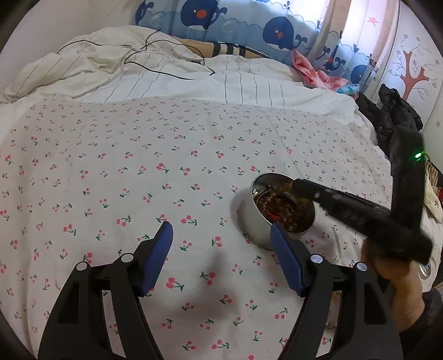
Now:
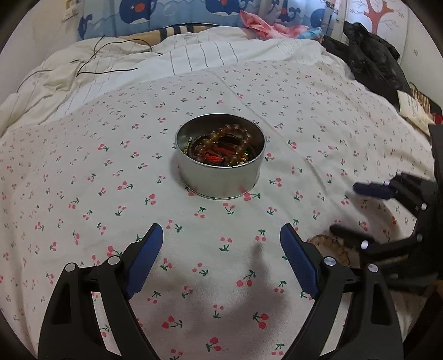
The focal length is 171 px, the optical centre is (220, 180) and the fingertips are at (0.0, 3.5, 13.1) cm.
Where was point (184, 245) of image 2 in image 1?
[242, 285]
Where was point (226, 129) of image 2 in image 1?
[284, 188]
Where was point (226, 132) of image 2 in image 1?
[284, 191]
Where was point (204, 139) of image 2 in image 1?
[266, 195]
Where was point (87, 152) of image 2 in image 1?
[138, 163]
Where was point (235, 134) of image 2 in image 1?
[291, 195]
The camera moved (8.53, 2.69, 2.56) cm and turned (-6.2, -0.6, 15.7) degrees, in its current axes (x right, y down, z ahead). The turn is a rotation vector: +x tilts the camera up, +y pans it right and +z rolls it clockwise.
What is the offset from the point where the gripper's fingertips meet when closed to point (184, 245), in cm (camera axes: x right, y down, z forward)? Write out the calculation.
Same point in image 1: (242, 285)
Lens distortion: too large to triangulate
Depth: about 14.5 cm
Right of the camera: about -3.2 cm
Down from the camera: about 5.8 cm
From the fingertips = (right, down, depth) - fingertips = (-3.2, 5.8, 14.5) - (0.0, 3.5, 13.1) = (-3.2, 2.3, 1.4) cm
Between the fingers? no
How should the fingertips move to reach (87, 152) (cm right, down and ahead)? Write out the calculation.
Same point in image 1: (138, 163)
Lens distortion: too large to triangulate
Depth: about 20.3 cm
Right of the camera: about -20.6 cm
Down from the camera: about -4.4 cm
From the fingertips = (right, down, depth) - fingertips = (-20.6, -4.4, 20.3) - (0.0, 3.5, 13.1) = (-20.6, -7.9, 7.2) cm
Between the fingers? no
